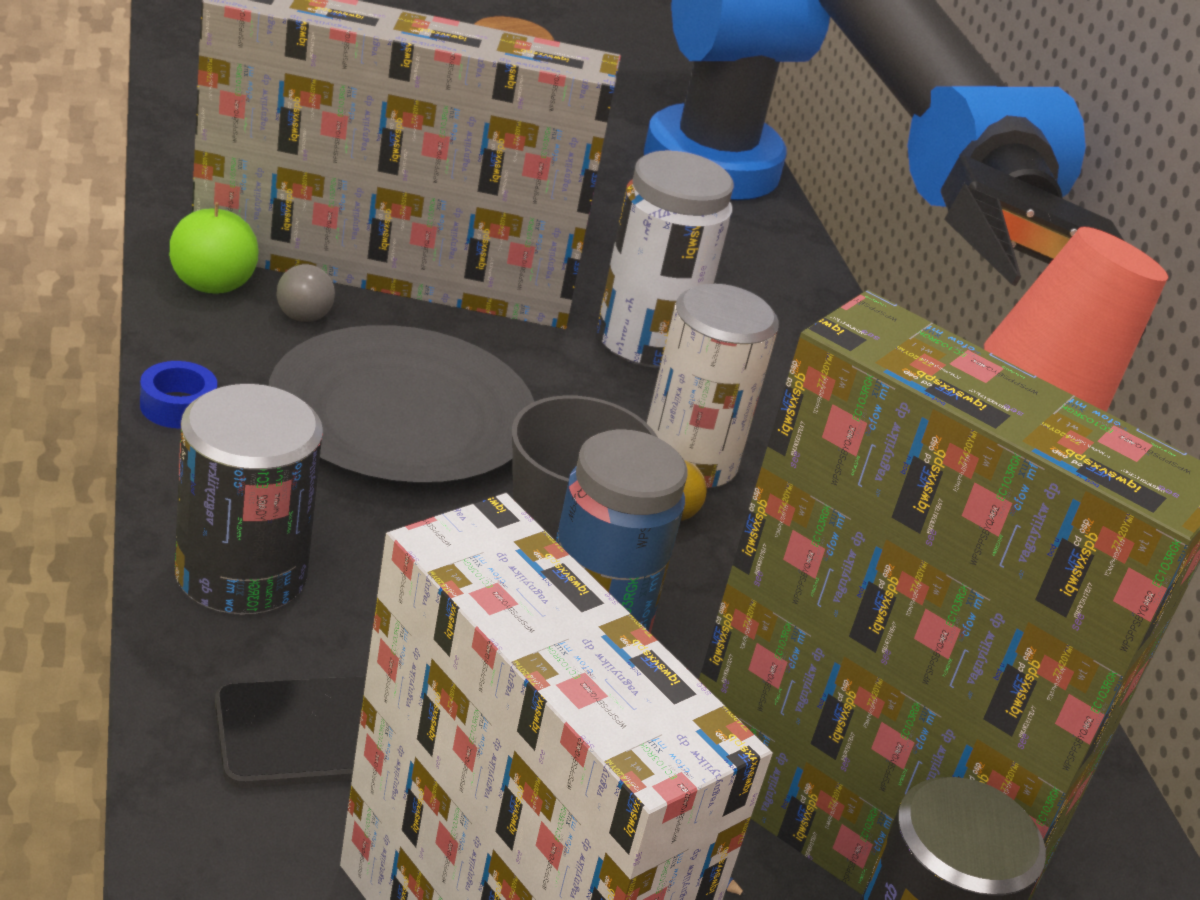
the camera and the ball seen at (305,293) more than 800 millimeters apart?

Yes

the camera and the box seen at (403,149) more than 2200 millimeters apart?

No

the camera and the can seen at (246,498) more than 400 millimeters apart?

Yes

